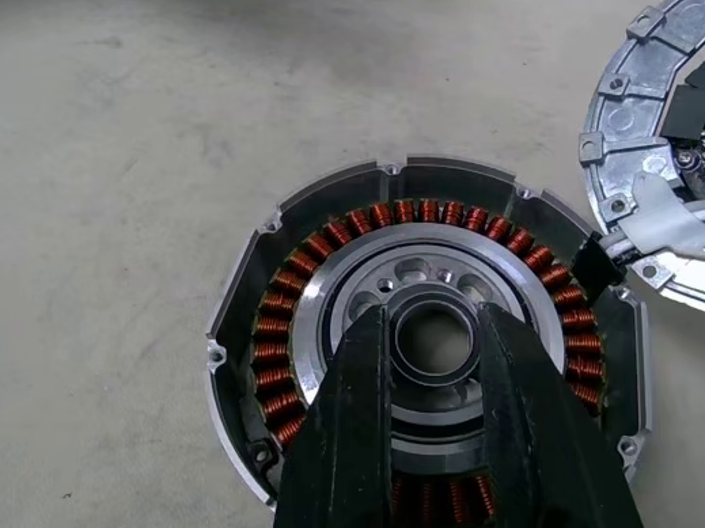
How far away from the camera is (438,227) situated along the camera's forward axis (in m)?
0.115

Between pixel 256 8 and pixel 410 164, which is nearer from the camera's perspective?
pixel 410 164

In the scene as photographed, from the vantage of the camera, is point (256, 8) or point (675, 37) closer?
point (675, 37)

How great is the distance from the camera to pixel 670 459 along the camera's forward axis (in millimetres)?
113

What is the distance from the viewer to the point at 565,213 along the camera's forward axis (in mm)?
122

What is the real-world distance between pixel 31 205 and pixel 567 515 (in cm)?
15.4

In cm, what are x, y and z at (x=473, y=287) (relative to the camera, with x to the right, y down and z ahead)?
(2.6, 0.5, 11.3)

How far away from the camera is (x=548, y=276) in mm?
115

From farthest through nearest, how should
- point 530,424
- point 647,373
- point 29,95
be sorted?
point 29,95 → point 647,373 → point 530,424

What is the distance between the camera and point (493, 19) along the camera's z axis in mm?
202

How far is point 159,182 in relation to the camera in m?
0.158

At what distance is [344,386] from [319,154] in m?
0.103

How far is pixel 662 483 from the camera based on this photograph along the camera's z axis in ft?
0.364

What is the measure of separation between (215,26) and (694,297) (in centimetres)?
18.1

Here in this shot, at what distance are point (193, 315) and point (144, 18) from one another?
0.133m

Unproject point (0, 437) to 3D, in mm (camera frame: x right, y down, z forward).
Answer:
(-75, 37, 118)

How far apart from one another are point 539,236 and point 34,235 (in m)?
0.133

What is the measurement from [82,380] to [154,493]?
0.105ft

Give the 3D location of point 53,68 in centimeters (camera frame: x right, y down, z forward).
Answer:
(-10.4, -6.8, 18.7)

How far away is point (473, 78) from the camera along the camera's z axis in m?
0.184

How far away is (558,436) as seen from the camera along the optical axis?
6.6 centimetres

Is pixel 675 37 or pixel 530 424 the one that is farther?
pixel 675 37

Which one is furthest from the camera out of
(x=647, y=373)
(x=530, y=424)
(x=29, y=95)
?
(x=29, y=95)
